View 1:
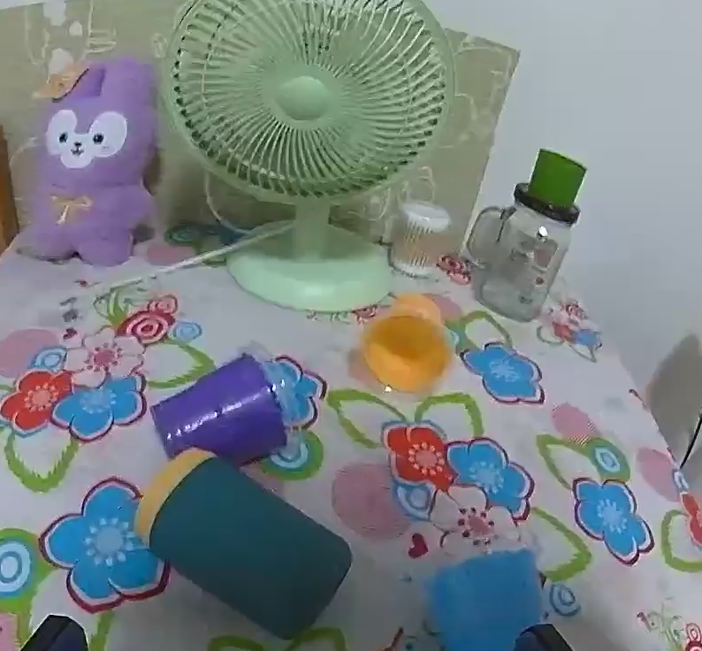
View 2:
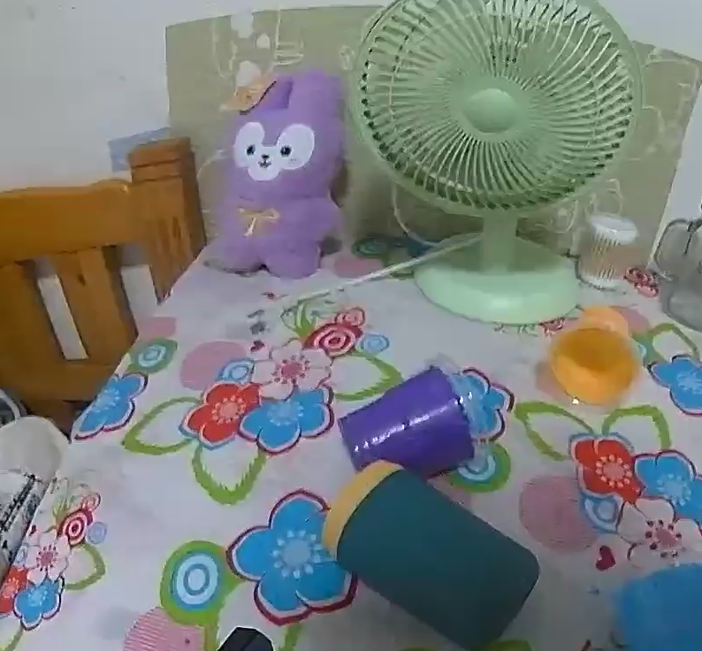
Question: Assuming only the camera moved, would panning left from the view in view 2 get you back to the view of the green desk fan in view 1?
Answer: no

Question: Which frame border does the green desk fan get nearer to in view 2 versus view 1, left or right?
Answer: right

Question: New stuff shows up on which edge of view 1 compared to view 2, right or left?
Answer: right

